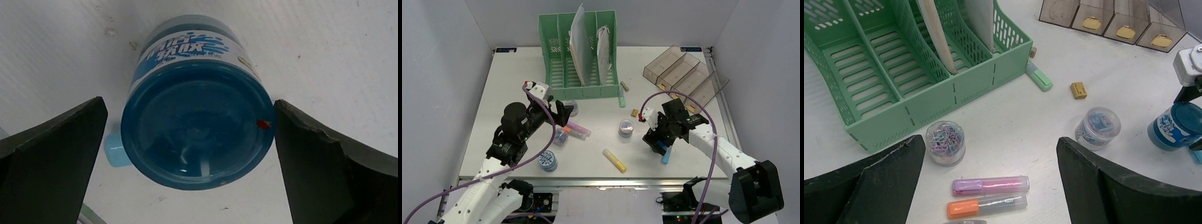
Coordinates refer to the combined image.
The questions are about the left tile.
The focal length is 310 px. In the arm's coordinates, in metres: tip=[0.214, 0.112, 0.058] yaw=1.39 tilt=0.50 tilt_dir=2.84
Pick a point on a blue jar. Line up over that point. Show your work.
Blue jar: at (198, 114)
Spot straight below the gripper: (188, 105)
Error right in the image ≈ 0.003 m
Error up in the image ≈ 0.011 m (measured parallel to the ground, though from here the point appears below the landing spot)
Image right, in the arm's axes = (cos(yaw), sin(yaw)) = (cos(1.39), sin(1.39)) = (0.180, 0.984)
Image up, in the arm's axes = (-sin(yaw), cos(yaw)) = (-0.984, 0.180)
Move = error right · image right + error up · image up = 0.003 · (0.180, 0.984) + 0.011 · (-0.984, 0.180) = (-0.010, 0.005) m
Target = tip + move = (0.214, 0.112) + (-0.010, 0.005) = (0.204, 0.117) m
Distance to move = √((-0.010)² + 0.005²) = 0.011 m
Lined up before moving (within 0.02 m)? 0.011 < 0.02, so yes
